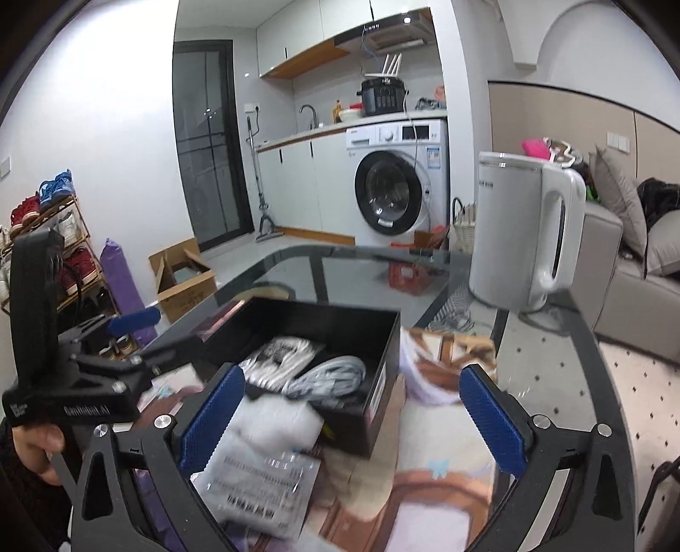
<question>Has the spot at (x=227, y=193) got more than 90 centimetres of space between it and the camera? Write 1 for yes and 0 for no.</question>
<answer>1</answer>
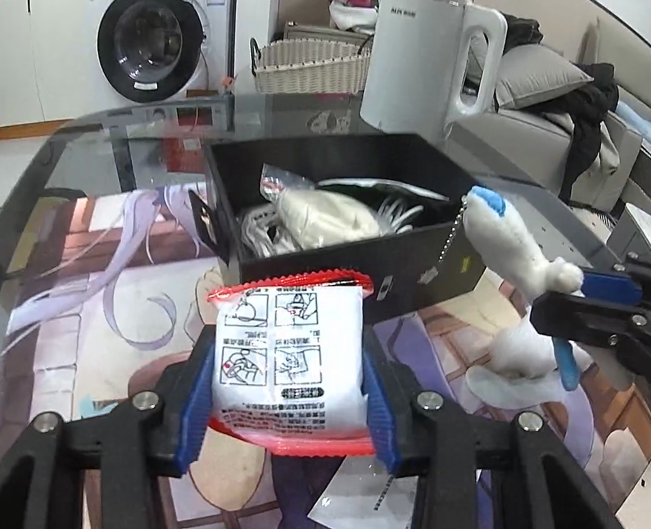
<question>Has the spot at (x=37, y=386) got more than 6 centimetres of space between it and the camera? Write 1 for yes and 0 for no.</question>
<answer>1</answer>
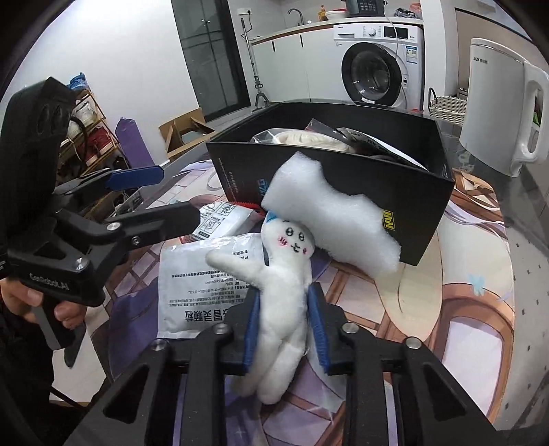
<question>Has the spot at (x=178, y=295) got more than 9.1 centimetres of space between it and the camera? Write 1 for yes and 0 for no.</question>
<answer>1</answer>
